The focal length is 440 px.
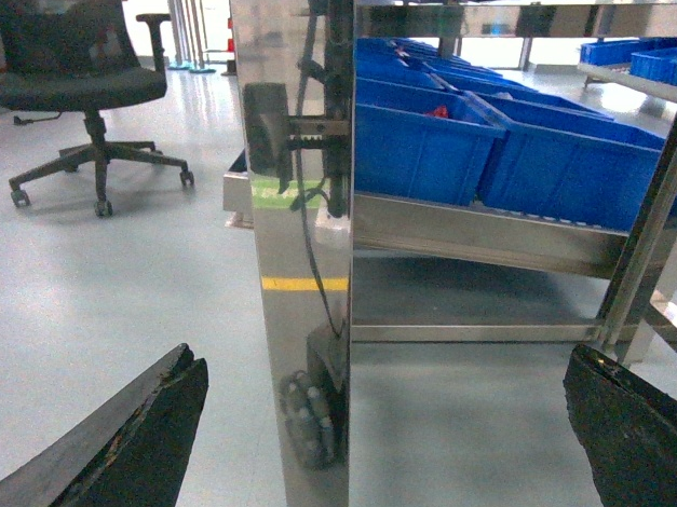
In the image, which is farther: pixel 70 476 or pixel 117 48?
pixel 117 48

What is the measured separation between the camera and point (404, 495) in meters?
0.652

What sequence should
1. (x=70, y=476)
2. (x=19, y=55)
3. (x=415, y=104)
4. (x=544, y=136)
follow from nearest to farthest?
(x=70, y=476) < (x=544, y=136) < (x=415, y=104) < (x=19, y=55)

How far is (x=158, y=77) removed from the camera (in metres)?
1.542

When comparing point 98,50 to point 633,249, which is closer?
point 633,249

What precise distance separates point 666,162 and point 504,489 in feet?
1.976

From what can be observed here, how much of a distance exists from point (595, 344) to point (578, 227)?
30.1cm

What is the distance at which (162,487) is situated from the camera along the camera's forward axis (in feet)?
0.258

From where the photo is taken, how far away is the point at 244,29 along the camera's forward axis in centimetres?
14.9

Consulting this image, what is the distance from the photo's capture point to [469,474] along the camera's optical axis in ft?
2.242

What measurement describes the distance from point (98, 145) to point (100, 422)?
182.3 cm

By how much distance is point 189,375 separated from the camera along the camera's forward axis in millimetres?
85

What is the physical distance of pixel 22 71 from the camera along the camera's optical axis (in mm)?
1567

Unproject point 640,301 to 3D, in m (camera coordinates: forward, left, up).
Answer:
(0.774, -0.553, -0.088)

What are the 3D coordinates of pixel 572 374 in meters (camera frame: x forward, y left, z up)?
(0.095, -0.052, -0.027)

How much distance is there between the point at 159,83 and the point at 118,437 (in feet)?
5.446

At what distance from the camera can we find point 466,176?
83.1 cm

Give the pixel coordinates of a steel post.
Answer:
(300, 265)
